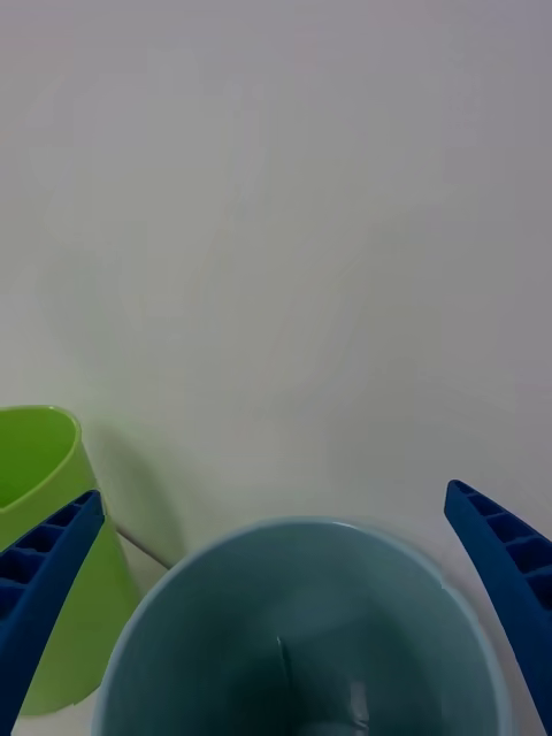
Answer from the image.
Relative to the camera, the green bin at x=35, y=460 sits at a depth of 435 millimeters.
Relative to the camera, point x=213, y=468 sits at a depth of 336 millimeters.
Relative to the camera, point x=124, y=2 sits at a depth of 199 millimeters.
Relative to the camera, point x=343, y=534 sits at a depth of 247 millimeters.
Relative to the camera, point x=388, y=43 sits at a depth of 143 millimeters.
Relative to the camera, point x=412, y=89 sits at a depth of 145 millimeters.
